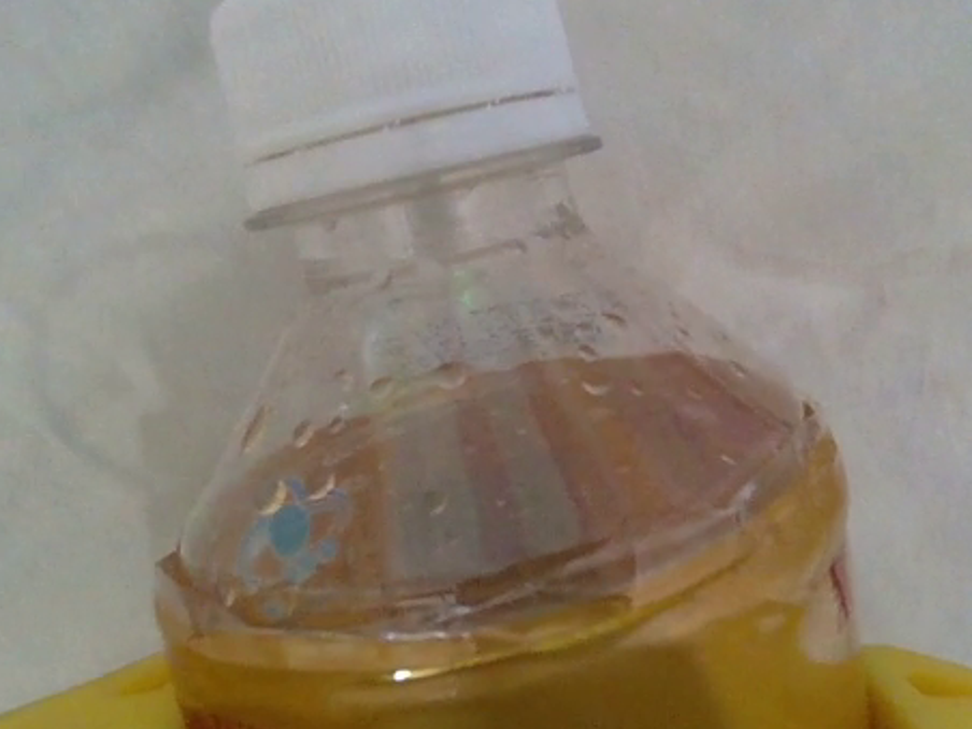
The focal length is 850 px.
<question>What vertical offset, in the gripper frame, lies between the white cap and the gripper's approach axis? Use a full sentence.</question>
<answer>In the tool frame, the up-or-down offset from the tool line to the white cap is 6.4 centimetres up.</answer>
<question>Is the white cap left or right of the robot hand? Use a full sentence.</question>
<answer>Relative to the end effector, the white cap falls on the left.</answer>
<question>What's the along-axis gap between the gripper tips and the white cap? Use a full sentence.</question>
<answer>For the fingertips to be even with the white cap, the arm must advance 1.5 centimetres.</answer>
